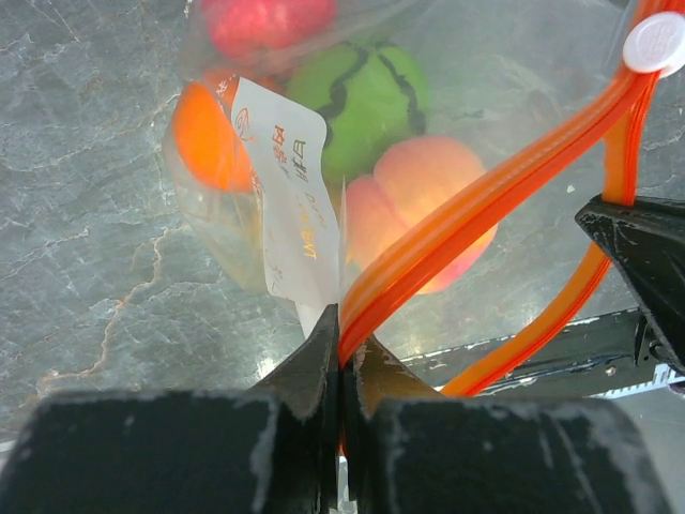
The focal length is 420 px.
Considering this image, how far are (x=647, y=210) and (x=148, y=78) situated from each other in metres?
0.30

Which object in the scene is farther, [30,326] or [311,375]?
[30,326]

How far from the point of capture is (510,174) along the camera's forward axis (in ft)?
0.35

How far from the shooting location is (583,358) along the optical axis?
462mm

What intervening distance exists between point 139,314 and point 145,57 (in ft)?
0.67

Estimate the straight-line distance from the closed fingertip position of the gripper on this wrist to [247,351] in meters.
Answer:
0.27

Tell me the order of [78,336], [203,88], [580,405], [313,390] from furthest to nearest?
[78,336], [203,88], [313,390], [580,405]

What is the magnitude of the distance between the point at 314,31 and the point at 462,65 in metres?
0.12

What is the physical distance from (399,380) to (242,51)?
0.28 meters

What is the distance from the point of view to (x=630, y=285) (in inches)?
7.04

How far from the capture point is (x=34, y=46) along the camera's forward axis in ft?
0.87

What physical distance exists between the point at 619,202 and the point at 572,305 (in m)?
0.05

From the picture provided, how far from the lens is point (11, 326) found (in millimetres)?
342

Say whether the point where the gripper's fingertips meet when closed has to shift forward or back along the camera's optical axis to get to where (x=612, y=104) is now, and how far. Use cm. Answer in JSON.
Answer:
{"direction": "back", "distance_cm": 2.7}

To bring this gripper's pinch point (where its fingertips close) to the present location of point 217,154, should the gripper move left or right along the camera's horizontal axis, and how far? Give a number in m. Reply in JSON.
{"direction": "left", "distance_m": 0.092}

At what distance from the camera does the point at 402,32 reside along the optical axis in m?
0.30

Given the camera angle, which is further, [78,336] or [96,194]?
[78,336]

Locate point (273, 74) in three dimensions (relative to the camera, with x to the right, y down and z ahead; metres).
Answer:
(-0.054, -0.129, 0.296)

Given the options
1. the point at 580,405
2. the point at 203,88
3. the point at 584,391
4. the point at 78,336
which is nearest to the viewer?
the point at 580,405

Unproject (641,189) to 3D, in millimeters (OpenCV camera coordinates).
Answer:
(273, -63, 385)

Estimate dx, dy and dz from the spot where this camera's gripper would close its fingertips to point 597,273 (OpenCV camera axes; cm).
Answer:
(11.6, -1.1, 4.0)

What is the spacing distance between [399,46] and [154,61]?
17.2 cm

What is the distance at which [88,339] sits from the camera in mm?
359

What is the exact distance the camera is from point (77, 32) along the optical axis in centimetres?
26.7

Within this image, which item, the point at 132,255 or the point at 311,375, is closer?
the point at 311,375

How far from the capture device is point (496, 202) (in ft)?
0.34

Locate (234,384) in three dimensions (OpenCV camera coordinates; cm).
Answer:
(-11.1, 12.5, 40.4)
